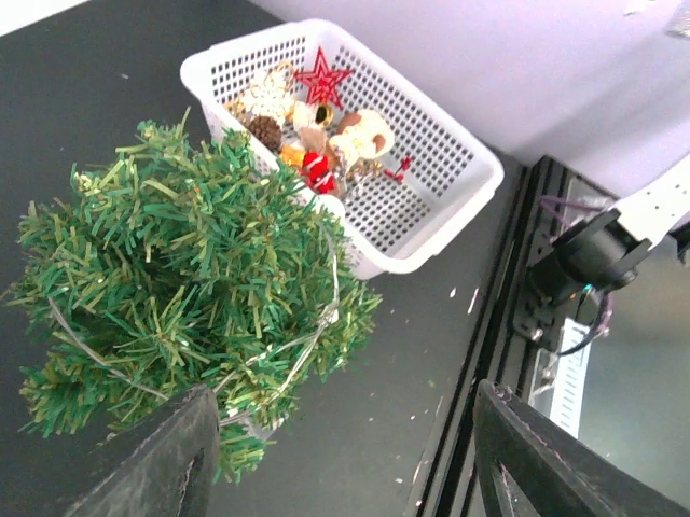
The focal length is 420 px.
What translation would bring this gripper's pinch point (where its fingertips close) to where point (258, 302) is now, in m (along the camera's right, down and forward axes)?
(-0.039, -0.015, 0.089)

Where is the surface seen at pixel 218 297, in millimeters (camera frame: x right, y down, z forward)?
(-60, 17, 196)

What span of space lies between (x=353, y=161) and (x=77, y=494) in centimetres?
55.7

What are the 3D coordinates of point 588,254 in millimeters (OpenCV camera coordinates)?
(280, -8, 487)

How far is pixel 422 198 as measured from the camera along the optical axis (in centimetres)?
61.7

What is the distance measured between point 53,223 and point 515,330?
1.664ft

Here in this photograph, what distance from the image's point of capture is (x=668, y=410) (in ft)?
1.851

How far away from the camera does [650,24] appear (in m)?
0.596

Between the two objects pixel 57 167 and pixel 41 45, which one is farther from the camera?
pixel 41 45

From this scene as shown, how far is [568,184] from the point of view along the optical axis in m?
0.760

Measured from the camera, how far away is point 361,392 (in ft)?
1.466

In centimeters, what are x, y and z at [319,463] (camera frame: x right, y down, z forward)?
(-2.6, 19.2, 39.9)

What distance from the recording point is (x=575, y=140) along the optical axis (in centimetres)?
75.2

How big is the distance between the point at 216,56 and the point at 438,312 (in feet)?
1.332

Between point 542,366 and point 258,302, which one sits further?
point 542,366

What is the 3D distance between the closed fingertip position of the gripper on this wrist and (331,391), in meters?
0.357

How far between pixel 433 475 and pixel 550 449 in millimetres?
417

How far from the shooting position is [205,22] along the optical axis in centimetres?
68.0

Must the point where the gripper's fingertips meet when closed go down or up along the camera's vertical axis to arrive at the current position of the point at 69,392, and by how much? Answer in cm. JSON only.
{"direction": "down", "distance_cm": 3.4}

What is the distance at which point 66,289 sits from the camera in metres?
0.189

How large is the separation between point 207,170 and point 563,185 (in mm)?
752

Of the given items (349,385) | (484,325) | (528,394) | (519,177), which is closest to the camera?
(349,385)

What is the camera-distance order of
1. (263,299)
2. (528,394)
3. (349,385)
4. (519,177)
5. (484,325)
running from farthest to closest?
1. (519,177)
2. (484,325)
3. (528,394)
4. (349,385)
5. (263,299)

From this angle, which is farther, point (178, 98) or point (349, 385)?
point (178, 98)

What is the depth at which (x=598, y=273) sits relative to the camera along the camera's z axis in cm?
48.6

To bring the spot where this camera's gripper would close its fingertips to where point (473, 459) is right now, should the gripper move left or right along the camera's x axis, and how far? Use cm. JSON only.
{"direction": "right", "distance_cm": 13.5}

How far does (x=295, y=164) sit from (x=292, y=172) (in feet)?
0.984
